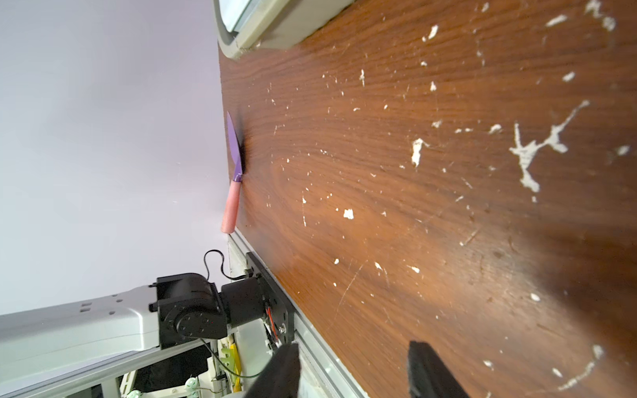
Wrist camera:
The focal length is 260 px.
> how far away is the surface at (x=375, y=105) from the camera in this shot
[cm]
17
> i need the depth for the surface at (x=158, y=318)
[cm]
36
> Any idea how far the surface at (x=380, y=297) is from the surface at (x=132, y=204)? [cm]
61
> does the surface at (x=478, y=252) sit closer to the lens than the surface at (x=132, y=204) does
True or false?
True
